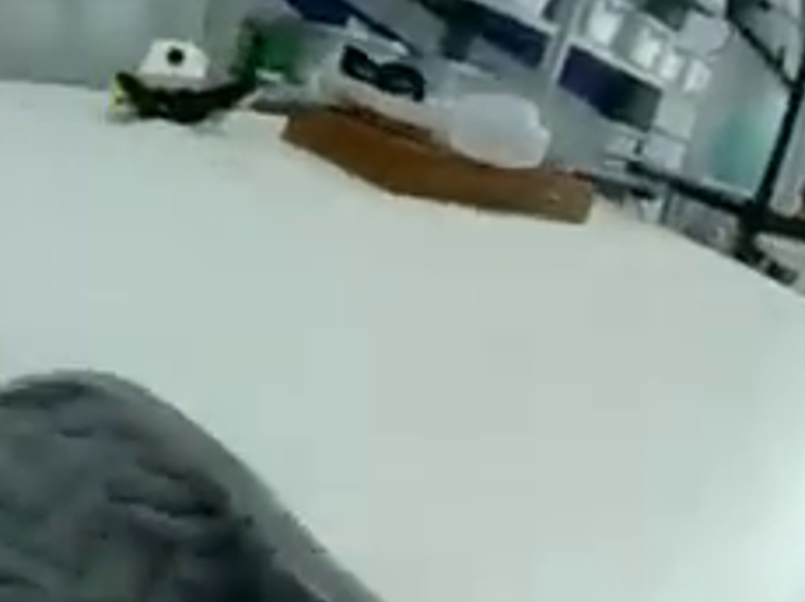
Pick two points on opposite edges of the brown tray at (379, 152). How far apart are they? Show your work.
Real size ≈ 39.9 cm
Edges: (285, 124), (587, 213)
Apparent size = √((587 - 285)² + (213 - 124)²) = 315 px
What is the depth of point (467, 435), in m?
0.289
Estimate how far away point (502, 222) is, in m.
0.770
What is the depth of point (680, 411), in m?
0.388
